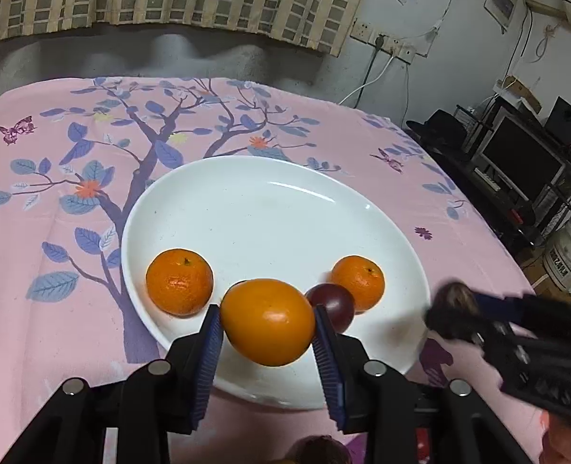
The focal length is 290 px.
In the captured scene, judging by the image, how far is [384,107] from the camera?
3.862 ft

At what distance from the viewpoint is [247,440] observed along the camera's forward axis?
0.140 meters

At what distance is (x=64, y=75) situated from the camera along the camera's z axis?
65.9 cm

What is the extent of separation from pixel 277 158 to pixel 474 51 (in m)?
1.453

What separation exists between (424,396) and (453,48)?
1544 millimetres

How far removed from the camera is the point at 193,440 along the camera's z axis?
5.13 inches

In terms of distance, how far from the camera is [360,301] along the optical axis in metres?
0.212

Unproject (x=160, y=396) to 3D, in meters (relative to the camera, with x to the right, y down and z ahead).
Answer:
(-0.033, 0.045, 0.065)

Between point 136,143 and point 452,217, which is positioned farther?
point 452,217

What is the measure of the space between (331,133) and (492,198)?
0.796 metres

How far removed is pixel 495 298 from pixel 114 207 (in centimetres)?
31.3

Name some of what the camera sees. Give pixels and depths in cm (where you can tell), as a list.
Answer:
- computer monitor (521, 162)
- white plate (270, 214): 28.9 cm
- dark purple fruit (332, 306)
- pink tablecloth (8, 262)

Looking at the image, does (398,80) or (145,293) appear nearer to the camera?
(145,293)

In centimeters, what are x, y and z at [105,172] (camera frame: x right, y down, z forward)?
(-18.5, -6.3, 25.6)

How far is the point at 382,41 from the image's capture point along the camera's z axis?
3.160ft

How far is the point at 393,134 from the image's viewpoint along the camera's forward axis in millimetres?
628

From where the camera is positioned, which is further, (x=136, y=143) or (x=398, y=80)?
(x=398, y=80)

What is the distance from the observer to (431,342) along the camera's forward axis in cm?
23.9
